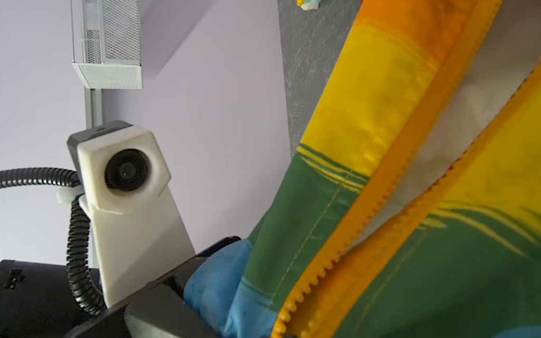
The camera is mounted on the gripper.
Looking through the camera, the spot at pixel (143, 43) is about 0.718 meters away.
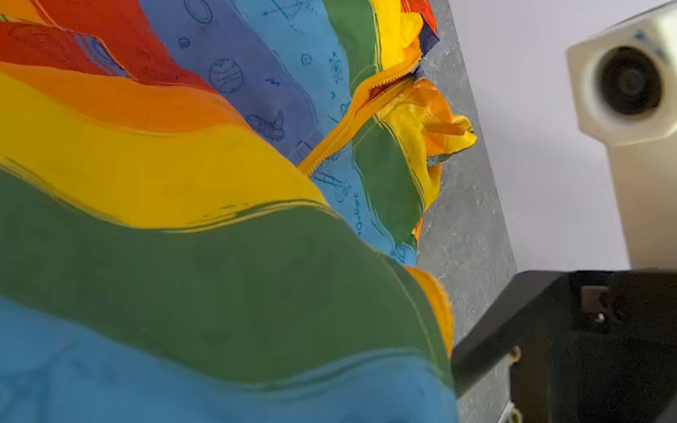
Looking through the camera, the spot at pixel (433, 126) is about 0.430 meters away.
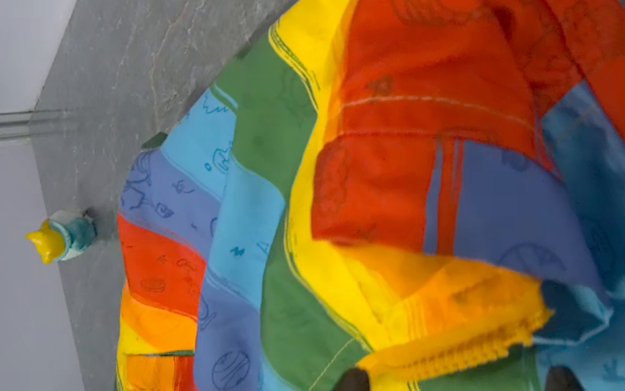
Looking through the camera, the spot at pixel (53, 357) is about 0.806 meters away.
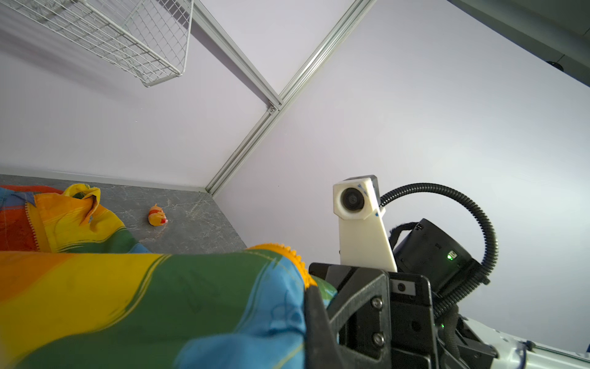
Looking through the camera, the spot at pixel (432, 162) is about 0.594 meters away.
